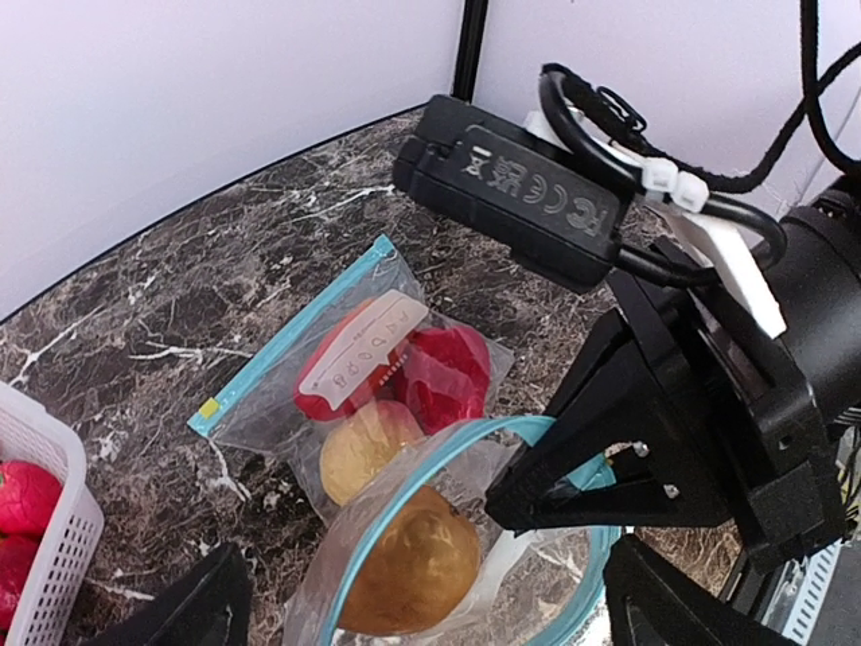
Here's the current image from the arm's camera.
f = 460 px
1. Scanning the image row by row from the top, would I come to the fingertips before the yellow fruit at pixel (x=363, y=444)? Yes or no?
no
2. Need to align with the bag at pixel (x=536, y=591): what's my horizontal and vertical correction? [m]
right: 0.084, down: 0.214
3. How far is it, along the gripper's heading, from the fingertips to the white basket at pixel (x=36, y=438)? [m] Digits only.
0.125
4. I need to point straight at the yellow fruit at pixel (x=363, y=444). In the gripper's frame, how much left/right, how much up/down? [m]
left: 0.038, down: 0.096
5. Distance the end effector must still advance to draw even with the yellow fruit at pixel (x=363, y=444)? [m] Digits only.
0.165
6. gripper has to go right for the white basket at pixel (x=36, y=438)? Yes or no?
no
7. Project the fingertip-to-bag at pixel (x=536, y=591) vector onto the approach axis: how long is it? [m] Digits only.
0.129
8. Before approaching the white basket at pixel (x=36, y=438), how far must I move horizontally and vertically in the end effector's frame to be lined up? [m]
left: 0.274, down: 0.085
